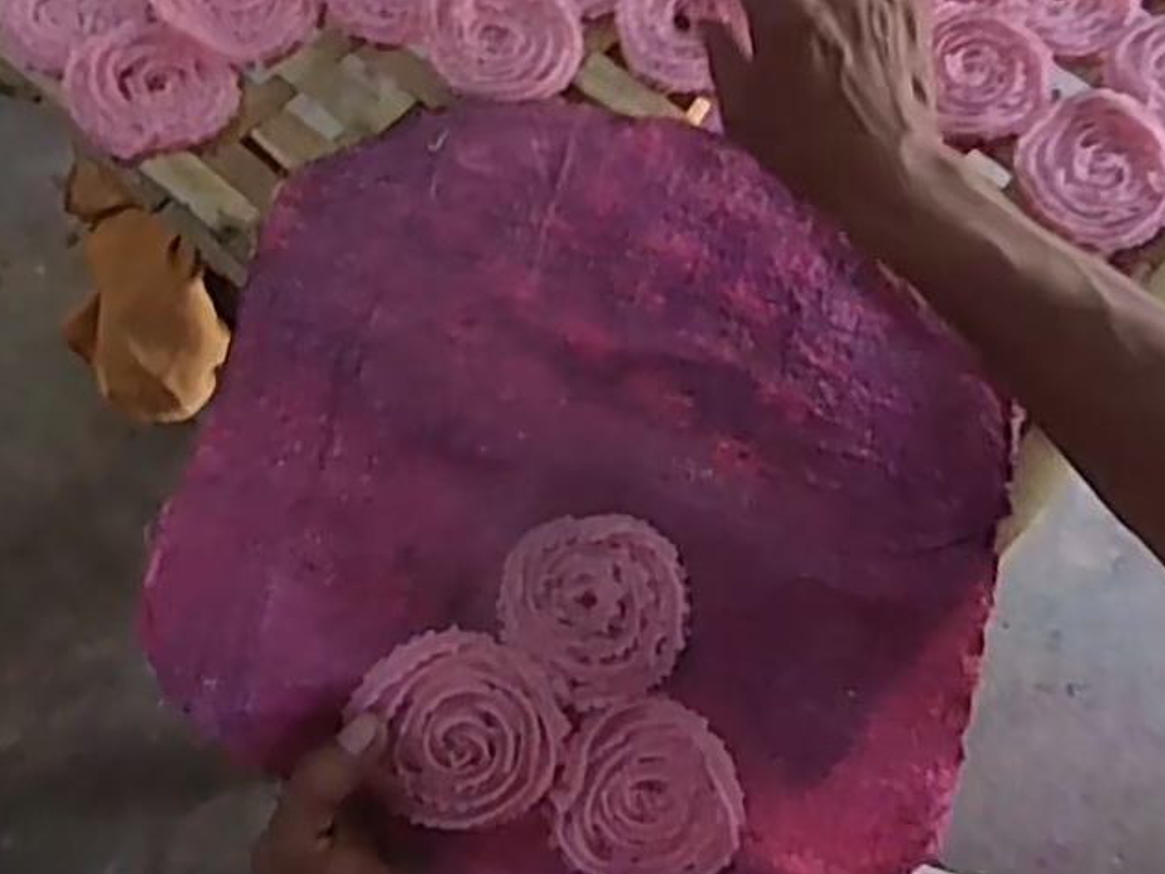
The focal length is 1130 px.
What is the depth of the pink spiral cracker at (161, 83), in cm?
55.6
